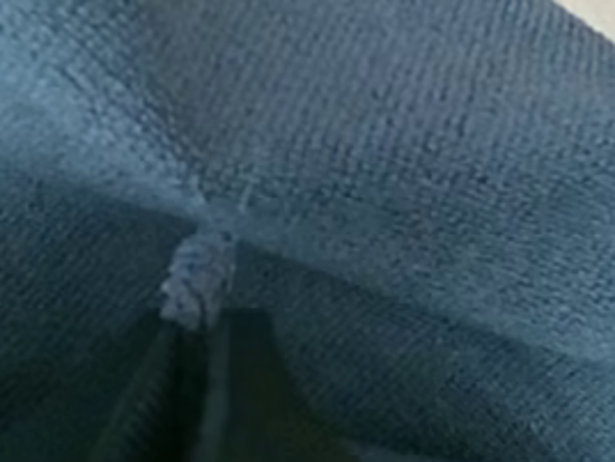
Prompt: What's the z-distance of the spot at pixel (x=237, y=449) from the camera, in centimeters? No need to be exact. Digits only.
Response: 8

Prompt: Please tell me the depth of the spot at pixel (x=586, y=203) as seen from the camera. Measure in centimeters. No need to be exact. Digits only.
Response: 16

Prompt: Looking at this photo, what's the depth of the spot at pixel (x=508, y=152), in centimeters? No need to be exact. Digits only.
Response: 15

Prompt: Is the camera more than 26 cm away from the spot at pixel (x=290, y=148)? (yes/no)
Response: No

